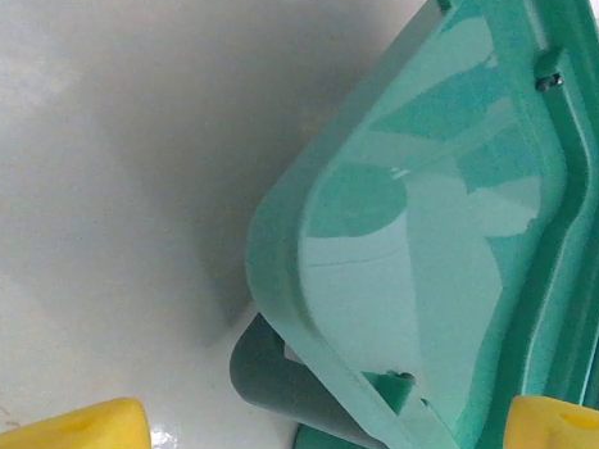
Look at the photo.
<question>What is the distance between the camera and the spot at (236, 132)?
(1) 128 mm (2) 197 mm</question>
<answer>2</answer>
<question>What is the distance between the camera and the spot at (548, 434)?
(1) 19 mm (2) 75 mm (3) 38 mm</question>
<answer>2</answer>
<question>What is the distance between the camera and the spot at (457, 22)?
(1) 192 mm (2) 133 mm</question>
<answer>1</answer>
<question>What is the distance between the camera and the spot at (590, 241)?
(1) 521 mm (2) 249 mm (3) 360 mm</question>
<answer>2</answer>
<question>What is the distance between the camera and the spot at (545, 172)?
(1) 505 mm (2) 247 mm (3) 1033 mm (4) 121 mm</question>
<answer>2</answer>
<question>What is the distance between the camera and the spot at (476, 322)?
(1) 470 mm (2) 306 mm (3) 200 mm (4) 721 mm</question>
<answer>3</answer>
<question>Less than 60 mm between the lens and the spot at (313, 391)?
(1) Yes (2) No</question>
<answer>2</answer>
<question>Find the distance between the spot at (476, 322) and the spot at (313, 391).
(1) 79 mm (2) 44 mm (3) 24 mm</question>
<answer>1</answer>
